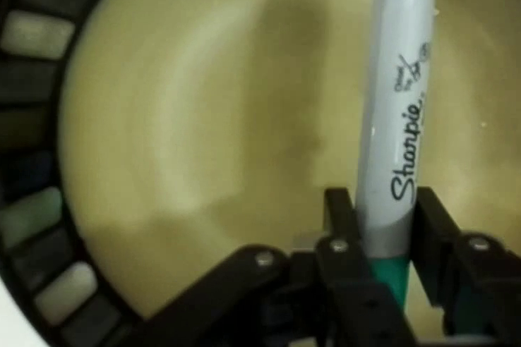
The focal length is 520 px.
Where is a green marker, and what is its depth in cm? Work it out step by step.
Location: (395, 121)
Endpoints: (363, 123), (423, 129)
Span in pixels = √((423 − 363)² + (129 − 123)²) = 60 px
True span ≈ 1.7 cm
Distance from the camera = focal length × true span ÷ span in pixels = 520 × 1.7 ÷ 60 = 14.7 cm
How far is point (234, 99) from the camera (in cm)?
17.5
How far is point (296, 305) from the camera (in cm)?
12.0
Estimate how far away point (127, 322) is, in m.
0.163
